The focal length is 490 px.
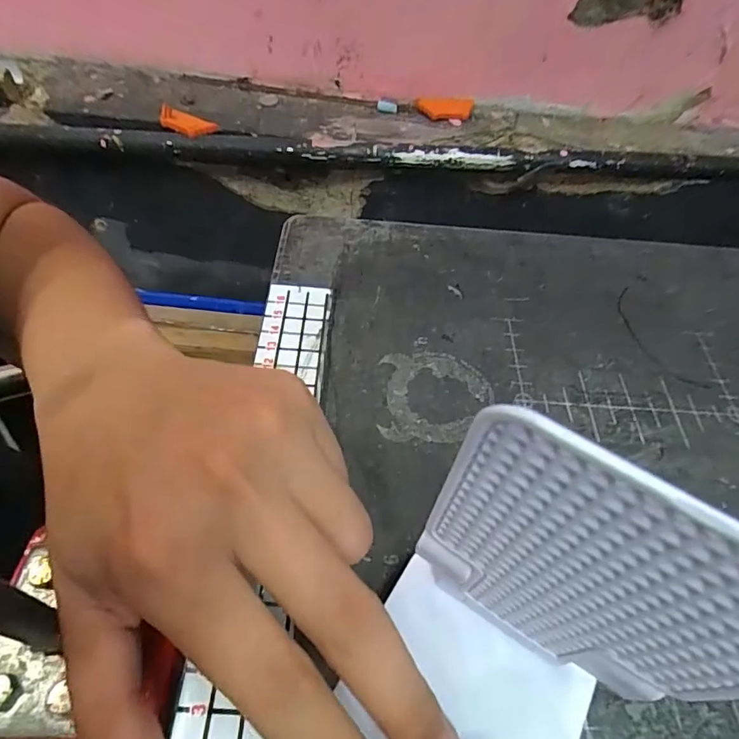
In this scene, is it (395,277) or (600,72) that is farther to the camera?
(600,72)

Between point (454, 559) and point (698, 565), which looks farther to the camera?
point (454, 559)

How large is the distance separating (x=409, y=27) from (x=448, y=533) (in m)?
0.71

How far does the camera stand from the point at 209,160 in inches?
23.16

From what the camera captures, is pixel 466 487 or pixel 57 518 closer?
pixel 466 487

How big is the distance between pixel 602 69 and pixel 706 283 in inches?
18.35

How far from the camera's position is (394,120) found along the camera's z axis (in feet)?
1.94

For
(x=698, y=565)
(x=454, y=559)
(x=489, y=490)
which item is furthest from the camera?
(x=454, y=559)

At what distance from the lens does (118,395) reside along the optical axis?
0.16 m

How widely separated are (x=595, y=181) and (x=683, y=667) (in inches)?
23.67

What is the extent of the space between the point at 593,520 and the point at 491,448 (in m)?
0.02

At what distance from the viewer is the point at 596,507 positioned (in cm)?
7.7

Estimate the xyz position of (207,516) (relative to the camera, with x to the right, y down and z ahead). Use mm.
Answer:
(-40, 36, 121)

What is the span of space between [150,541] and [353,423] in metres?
0.10

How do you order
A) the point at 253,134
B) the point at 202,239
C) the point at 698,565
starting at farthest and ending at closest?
the point at 202,239
the point at 253,134
the point at 698,565

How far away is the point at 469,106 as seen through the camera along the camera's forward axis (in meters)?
0.61

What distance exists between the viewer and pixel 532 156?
555 millimetres

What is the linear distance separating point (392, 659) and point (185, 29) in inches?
31.47

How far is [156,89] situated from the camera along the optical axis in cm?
61.1

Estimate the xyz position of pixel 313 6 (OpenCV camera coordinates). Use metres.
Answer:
(-0.063, -0.409, 0.552)

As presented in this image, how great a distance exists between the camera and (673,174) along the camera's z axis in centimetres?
57.4

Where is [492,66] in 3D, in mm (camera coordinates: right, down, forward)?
(193, -474, 767)

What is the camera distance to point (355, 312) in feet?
0.82
